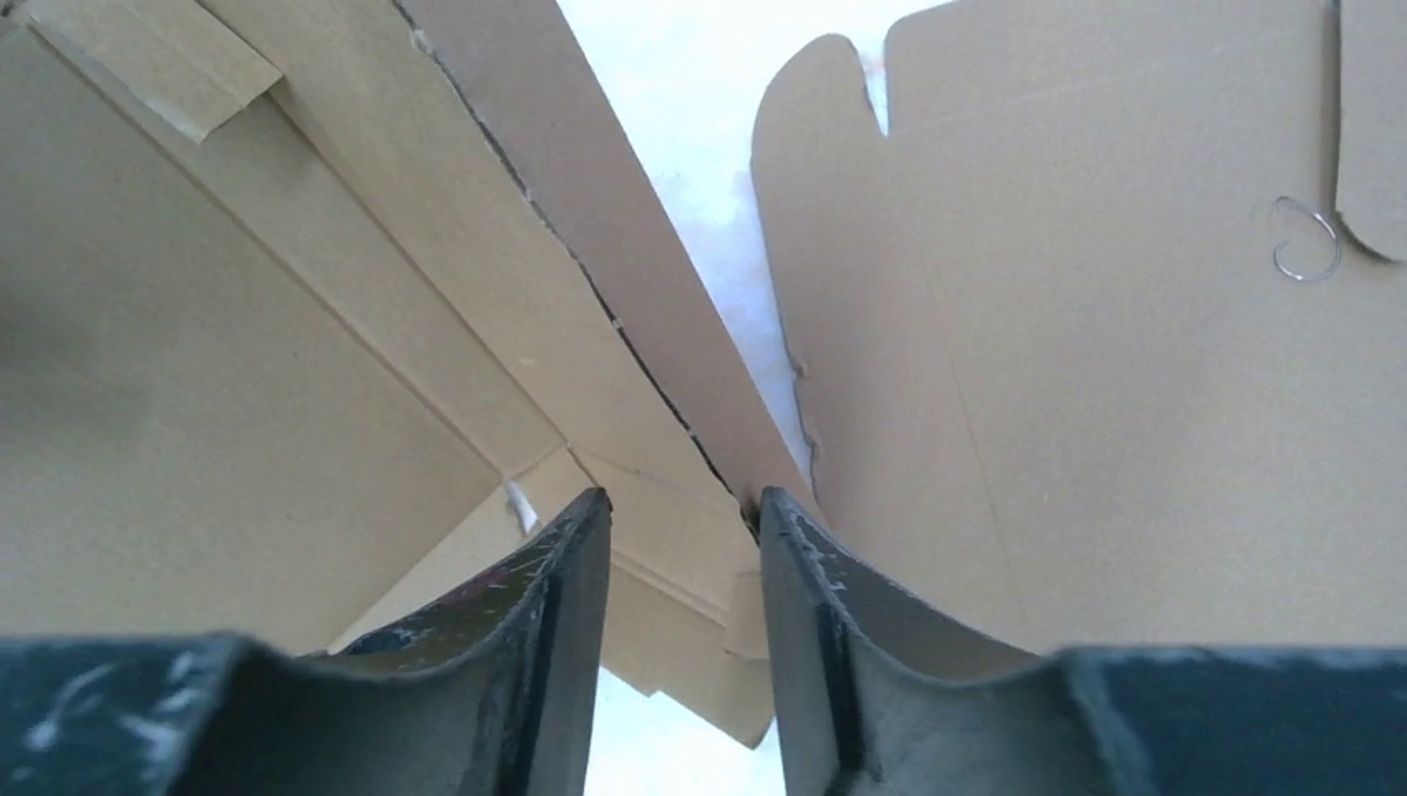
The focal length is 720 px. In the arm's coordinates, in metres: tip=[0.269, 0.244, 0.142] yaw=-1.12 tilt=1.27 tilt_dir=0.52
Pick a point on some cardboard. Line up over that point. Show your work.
Cardboard: pixel (1105, 418)
Spot straight below the gripper: (768, 588)
Gap right in the image ≈ 0.124 m
Gap up in the image ≈ 0.054 m
Image right, in the arm's axes = (cos(yaw), sin(yaw)) = (cos(-1.12), sin(-1.12)) = (0.436, -0.900)
Image up, in the arm's axes = (-sin(yaw), cos(yaw)) = (0.900, 0.436)
Move = gap right * image right + gap up * image up = 0.124 * (0.436, -0.900) + 0.054 * (0.900, 0.436) = (0.103, -0.088) m
Target = tip + move = (0.269, 0.244) + (0.103, -0.088) = (0.372, 0.156) m
Length of the move = sqrt(0.103^2 + (-0.088)^2) = 0.135 m
Lined up before the move (within 0.02 m)? 0.135 >= 0.02, so no
